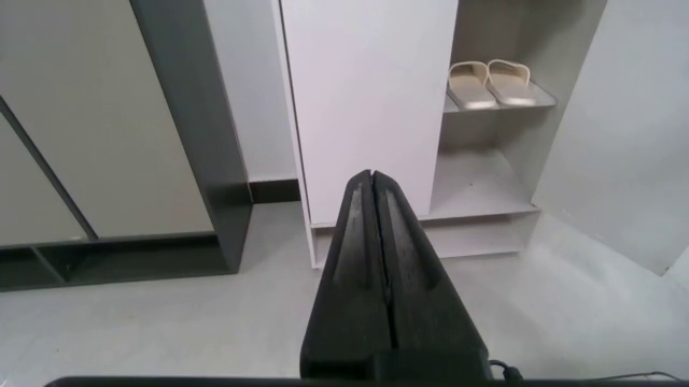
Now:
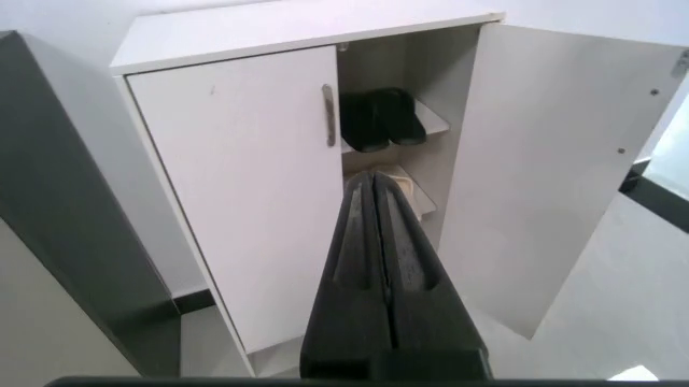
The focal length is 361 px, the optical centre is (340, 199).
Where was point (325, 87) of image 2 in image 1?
out of view
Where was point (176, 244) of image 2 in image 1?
[262, 121]
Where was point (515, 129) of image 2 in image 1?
out of view
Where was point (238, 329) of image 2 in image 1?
[311, 192]
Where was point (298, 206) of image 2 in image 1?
[405, 30]
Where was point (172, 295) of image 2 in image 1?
[249, 178]
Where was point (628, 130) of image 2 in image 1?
out of view
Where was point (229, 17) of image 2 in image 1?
out of view
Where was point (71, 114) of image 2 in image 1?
out of view
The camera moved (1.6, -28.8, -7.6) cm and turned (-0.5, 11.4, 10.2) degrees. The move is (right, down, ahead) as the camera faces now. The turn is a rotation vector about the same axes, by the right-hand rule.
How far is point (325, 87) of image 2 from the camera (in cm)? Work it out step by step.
In image 1: out of view, so can't triangulate
Estimated depth: about 51.3 cm
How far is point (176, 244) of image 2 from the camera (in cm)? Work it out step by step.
In image 1: (262, 121)
Lens distortion: small
With the camera's turn undone = (262, 121) rotated by (0.5, -11.4, -10.2) degrees = (168, 135)
Disparity in y = 135 - 244 = -109 px
Pixels from centre = 135 - 199 = -64 px
Depth = (focal length * move down - pixels from centre * move ahead) / disparity = (361 * (-28.8) - (-64) * (-7.6)) / (-109) = (-10396.8 - 486.4) / (-109) = -10883.2 / (-109) = 99.8 cm
